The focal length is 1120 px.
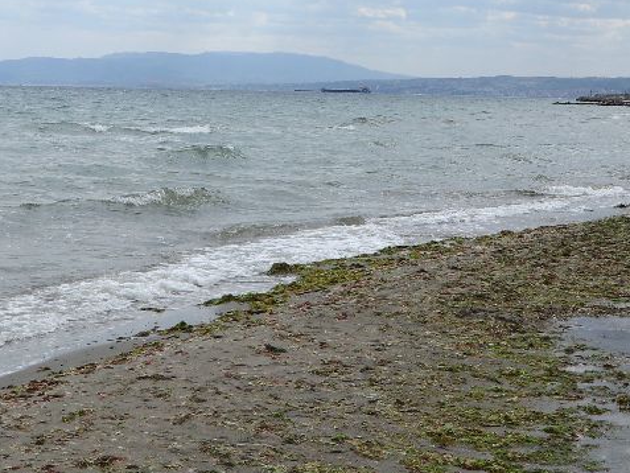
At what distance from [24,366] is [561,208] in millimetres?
17256

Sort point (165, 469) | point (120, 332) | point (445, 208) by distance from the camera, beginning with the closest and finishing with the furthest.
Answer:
point (165, 469), point (120, 332), point (445, 208)

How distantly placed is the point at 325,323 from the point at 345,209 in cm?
1419

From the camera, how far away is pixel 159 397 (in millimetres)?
8942

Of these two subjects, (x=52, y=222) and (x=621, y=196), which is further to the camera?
(x=621, y=196)

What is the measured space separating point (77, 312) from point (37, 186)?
1601cm

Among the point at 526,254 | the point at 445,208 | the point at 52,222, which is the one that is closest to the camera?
the point at 526,254

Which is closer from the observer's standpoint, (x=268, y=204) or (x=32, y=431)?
(x=32, y=431)

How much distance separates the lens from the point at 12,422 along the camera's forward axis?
27.6 ft

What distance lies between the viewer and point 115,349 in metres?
11.6

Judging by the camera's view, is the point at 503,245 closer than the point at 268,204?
Yes

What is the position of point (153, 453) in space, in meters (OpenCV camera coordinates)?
(-1.06, 1.43, 7.60)

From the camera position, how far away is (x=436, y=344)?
1098 cm

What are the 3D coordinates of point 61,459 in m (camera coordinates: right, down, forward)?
(-1.63, 1.43, 7.47)

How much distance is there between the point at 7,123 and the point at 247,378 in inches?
2459

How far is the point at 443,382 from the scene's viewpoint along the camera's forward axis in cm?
956

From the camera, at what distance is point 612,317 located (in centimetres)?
1241

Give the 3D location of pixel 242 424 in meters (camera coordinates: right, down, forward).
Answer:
(-0.52, 1.36, 8.27)

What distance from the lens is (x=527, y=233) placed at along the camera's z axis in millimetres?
19418

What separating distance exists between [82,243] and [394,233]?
5804 mm

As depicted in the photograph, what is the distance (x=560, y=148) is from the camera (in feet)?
177

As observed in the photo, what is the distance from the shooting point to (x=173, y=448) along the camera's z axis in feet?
25.3

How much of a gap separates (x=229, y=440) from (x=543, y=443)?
2208 millimetres
